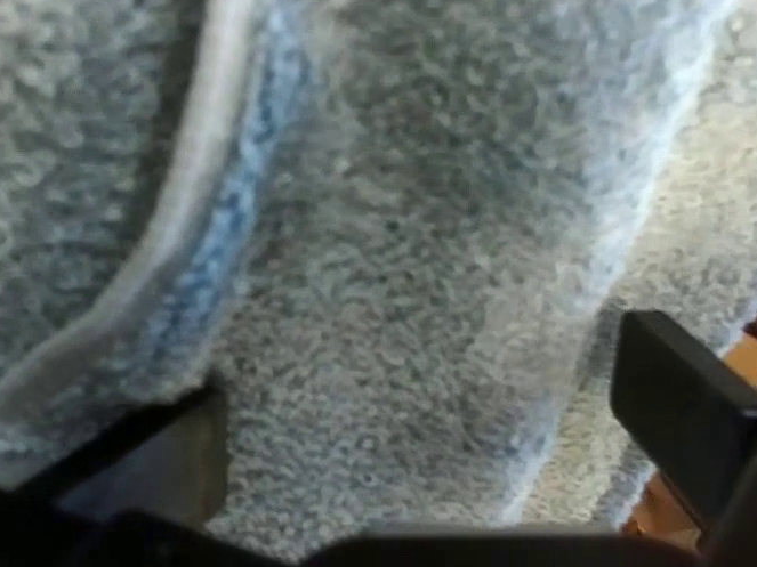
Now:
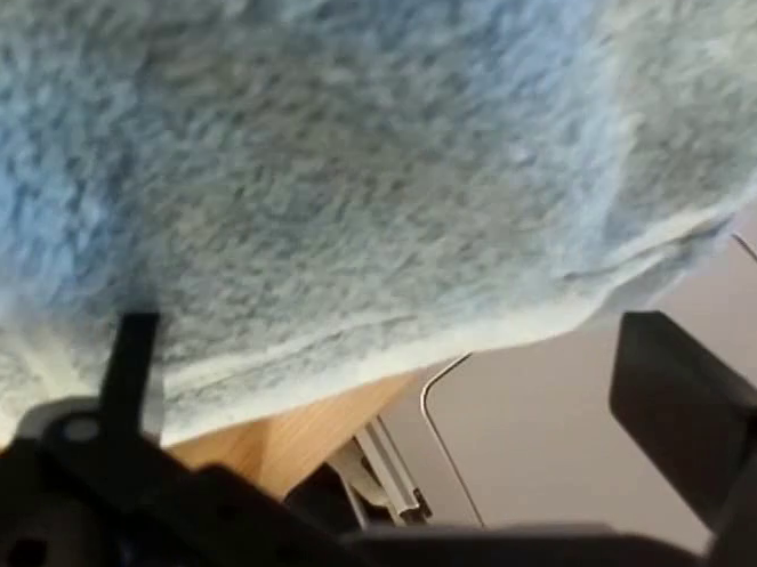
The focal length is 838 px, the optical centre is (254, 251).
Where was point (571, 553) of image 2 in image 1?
on the gripper
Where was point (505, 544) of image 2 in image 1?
on the gripper
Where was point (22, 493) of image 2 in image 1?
on the gripper
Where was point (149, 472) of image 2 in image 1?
on the gripper
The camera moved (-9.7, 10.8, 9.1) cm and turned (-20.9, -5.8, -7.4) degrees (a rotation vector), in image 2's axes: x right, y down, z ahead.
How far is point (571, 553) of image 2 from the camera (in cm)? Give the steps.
Match in image 1: it moves with the camera, so can't triangulate
Estimated depth ≈ 8.8 cm
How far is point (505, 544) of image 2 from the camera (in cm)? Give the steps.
Match in image 1: it moves with the camera, so can't triangulate
Estimated depth ≈ 8.9 cm
